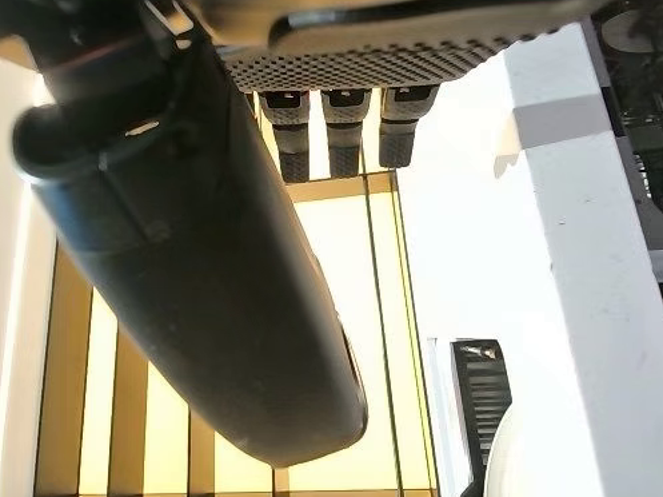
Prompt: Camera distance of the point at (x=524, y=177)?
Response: 205 millimetres

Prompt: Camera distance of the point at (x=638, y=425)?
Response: 160 millimetres

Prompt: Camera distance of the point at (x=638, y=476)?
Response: 155 millimetres

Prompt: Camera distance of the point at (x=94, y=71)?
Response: 47 millimetres

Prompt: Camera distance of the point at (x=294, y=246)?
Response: 69 millimetres

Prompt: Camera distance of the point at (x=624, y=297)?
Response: 175 millimetres

